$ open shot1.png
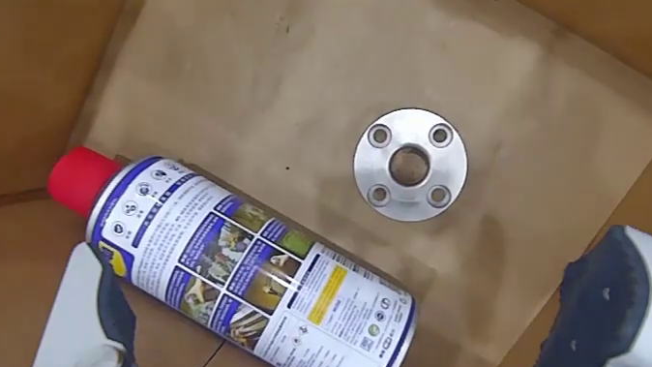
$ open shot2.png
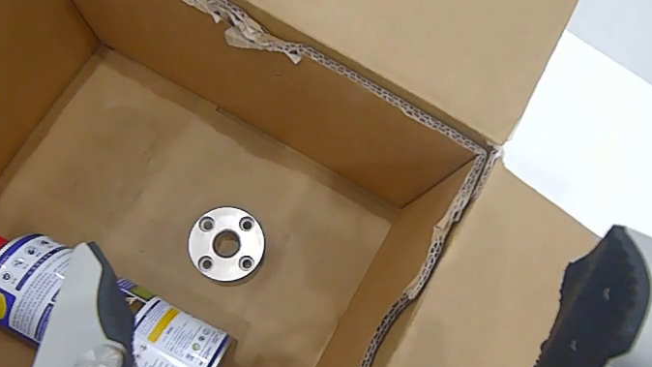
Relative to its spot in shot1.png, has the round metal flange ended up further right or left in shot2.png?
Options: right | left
left
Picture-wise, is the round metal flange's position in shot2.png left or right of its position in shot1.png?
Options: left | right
left
